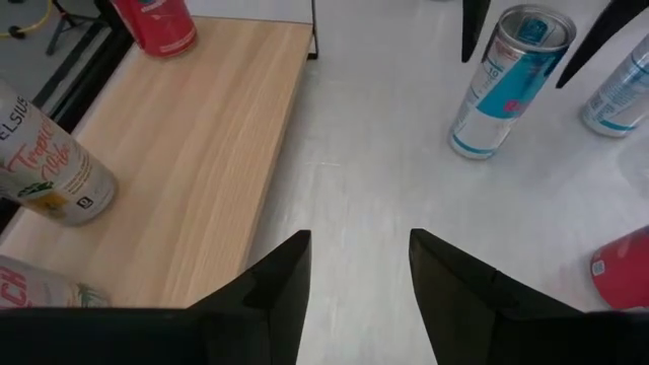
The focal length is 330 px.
If the photo were rotated 180 degrees, which side of the tall can seen at x=534, y=31 would the red can seen at x=158, y=20 be on, left or right? -> right
The gripper is over the red can seen at x=158, y=20 and must go to the blue-and-silver can seen at x=616, y=107. Which way across the image should it move, right or left? -> right
Would it be wrong to say the tall can seen at x=534, y=31 is in the left half of the picture? -> yes
To approach the blue-and-silver can seen at x=616, y=107 from its side facing away from the gripper, should you come in from the left or right, in the camera's view? -> right
